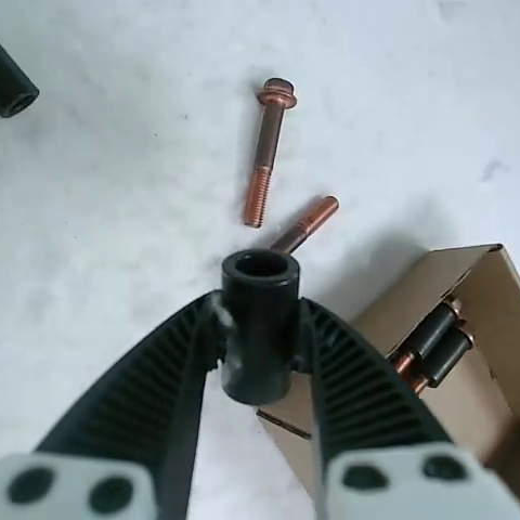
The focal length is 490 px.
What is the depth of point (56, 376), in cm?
22.4
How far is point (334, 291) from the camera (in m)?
0.29
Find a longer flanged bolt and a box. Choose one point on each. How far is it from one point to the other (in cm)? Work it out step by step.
Longer flanged bolt: pixel (277, 98), depth ~ 27.6 cm
Box: pixel (508, 405), depth ~ 35.1 cm
Difference across the image ~ 25.5 cm
Depth difference = 35.1 - 27.6 = 7.5 cm
Total distance = sqrt(difference across the image**2 + depth difference**2) = sqrt(25.5**2 + 7.5**2) = 26.6 cm
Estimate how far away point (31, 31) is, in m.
0.23
